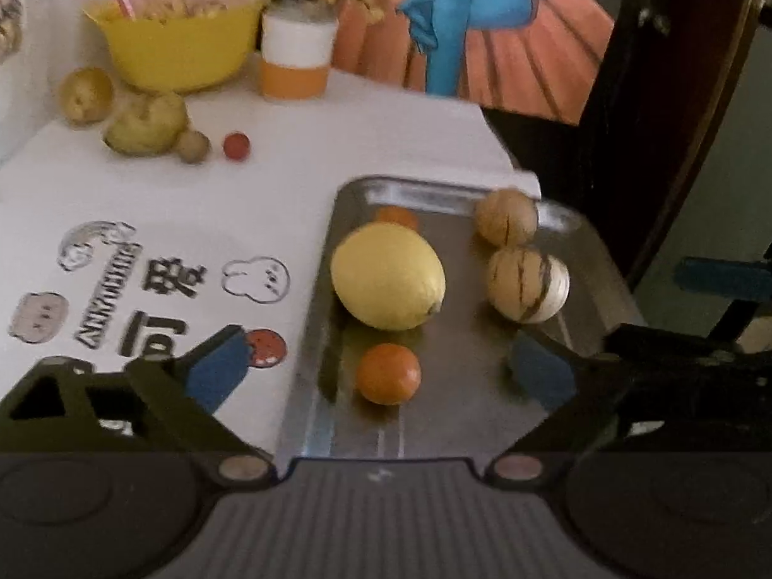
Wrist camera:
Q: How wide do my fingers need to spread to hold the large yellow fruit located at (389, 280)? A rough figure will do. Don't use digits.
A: five centimetres
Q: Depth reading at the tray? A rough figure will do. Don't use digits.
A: twenty-one centimetres
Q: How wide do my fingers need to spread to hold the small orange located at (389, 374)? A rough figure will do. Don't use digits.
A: three centimetres
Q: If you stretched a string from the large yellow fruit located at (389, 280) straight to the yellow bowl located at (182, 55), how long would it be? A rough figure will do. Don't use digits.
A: thirty-three centimetres
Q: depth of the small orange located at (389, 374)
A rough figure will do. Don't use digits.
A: twenty centimetres
